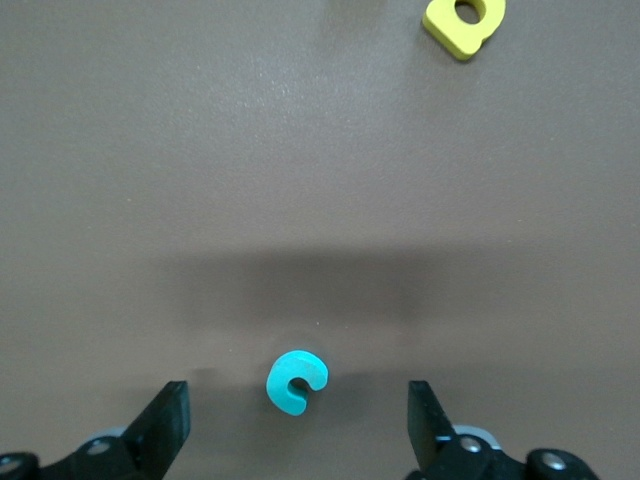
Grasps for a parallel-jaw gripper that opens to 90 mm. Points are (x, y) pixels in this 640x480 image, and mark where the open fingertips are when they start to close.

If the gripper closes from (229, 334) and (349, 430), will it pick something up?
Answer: Yes

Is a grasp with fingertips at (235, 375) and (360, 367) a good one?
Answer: Yes

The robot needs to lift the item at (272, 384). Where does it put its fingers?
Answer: [[243, 370], [351, 385]]

